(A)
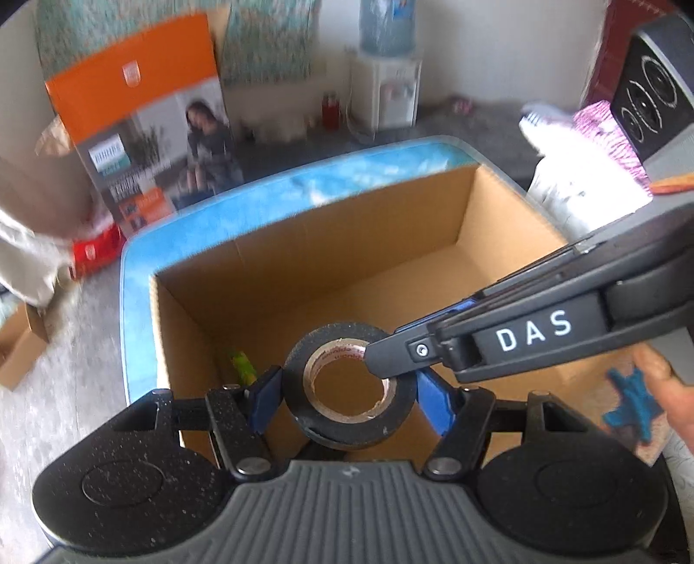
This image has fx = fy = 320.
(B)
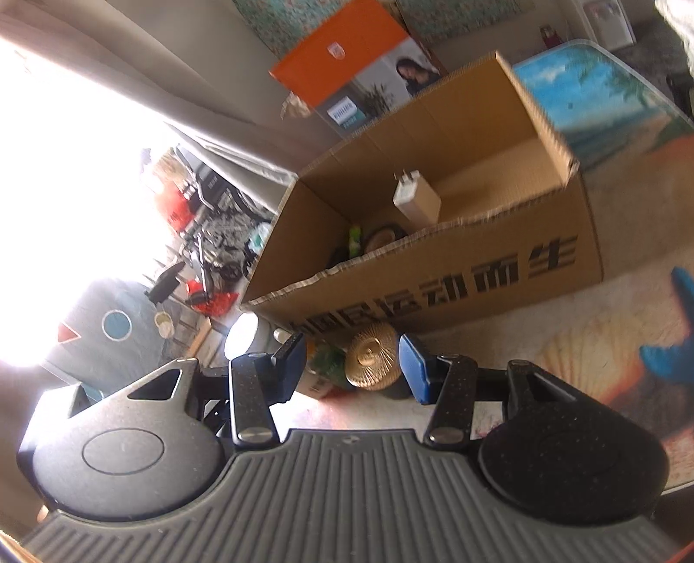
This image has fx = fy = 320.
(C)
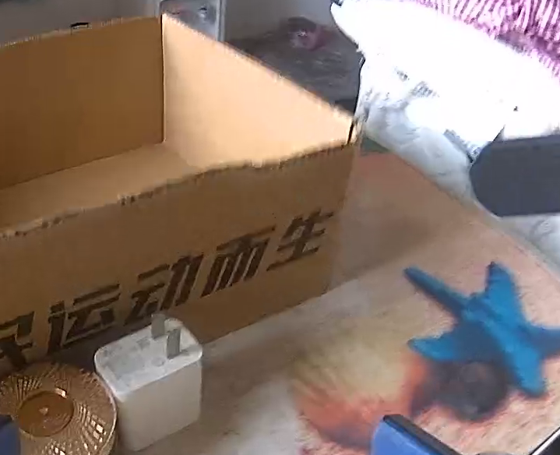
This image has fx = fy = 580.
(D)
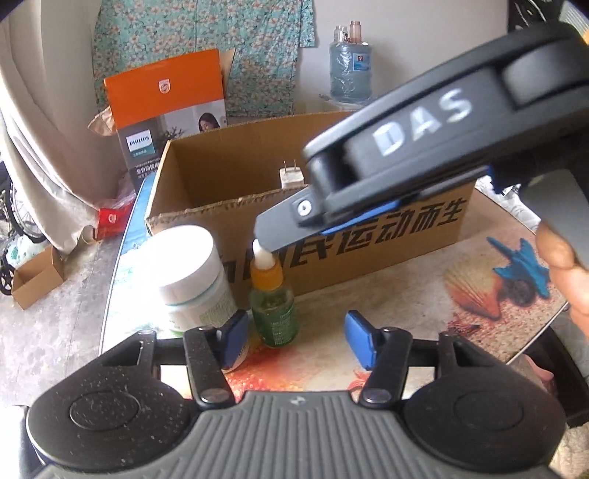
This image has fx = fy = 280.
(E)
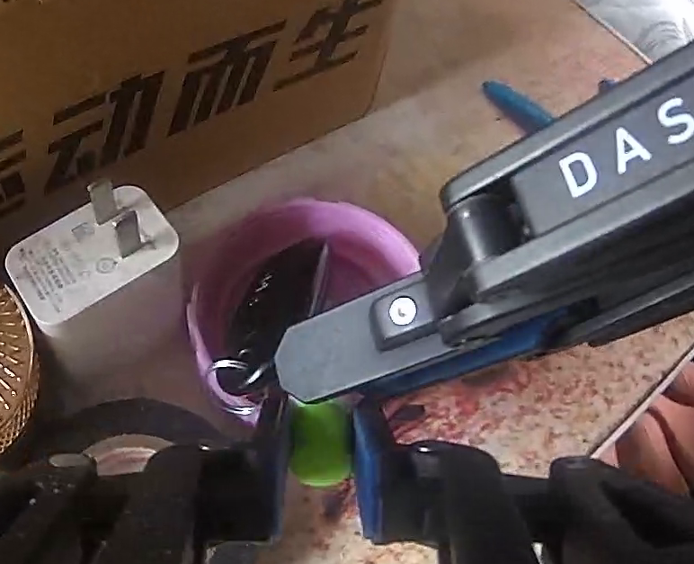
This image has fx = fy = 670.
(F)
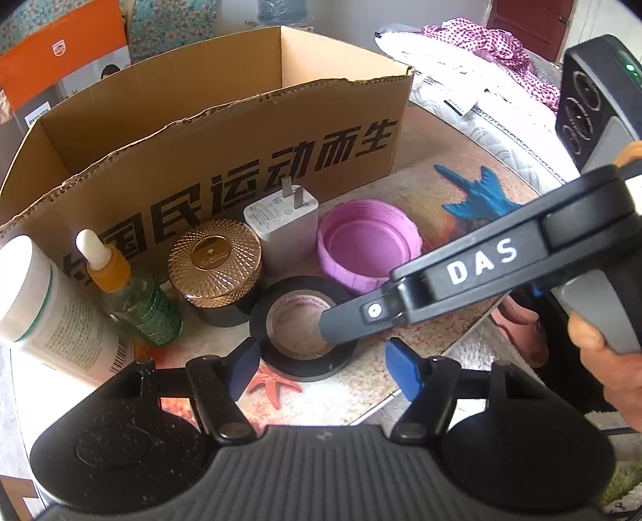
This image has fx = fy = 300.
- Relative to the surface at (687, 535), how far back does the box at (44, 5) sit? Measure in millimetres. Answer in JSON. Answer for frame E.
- {"result_mm": 55}
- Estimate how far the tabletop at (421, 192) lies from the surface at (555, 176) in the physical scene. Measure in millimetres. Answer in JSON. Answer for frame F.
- {"result_mm": 312}
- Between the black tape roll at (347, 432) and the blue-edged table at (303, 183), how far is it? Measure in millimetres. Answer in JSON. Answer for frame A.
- {"result_mm": 391}
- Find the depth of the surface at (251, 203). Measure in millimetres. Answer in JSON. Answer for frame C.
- {"result_mm": 261}
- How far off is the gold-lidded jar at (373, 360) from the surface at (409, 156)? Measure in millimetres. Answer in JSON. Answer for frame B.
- {"result_mm": 255}
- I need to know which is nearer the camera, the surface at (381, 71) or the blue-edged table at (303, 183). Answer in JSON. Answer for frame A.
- {"result": "blue-edged table at (303, 183)"}
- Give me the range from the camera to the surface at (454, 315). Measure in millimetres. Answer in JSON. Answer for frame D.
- {"result_mm": 221}
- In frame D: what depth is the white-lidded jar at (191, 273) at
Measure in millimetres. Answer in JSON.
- {"result_mm": 133}
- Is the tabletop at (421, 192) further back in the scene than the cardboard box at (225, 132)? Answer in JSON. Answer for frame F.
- {"result": true}
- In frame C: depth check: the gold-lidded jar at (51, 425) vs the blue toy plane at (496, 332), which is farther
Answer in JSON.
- {"result": "blue toy plane"}
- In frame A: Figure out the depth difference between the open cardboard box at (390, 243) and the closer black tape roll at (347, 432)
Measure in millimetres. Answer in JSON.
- {"result_mm": 184}
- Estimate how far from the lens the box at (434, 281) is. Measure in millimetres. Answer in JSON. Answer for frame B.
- {"result_mm": 223}
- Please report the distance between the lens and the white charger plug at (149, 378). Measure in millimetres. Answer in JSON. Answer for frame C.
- {"result_mm": 228}
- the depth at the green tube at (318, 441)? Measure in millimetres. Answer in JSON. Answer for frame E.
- {"result_mm": 143}
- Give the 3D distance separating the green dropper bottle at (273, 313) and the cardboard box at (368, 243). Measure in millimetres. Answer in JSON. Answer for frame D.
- {"result_mm": 109}
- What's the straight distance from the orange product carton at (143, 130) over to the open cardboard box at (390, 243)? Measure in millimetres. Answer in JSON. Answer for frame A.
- {"result_mm": 781}
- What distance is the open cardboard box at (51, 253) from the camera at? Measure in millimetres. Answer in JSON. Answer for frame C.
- {"result_mm": 207}
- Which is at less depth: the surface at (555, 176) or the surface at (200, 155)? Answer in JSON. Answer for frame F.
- {"result": "surface at (200, 155)"}
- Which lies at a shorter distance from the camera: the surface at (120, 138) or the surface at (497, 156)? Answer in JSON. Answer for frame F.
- {"result": "surface at (120, 138)"}
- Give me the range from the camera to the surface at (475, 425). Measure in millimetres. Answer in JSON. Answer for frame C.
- {"result_mm": 283}
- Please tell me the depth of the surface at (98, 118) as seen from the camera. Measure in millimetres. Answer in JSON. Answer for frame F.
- {"result_mm": 226}
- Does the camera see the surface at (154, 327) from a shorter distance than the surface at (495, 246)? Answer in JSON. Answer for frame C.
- {"result": true}
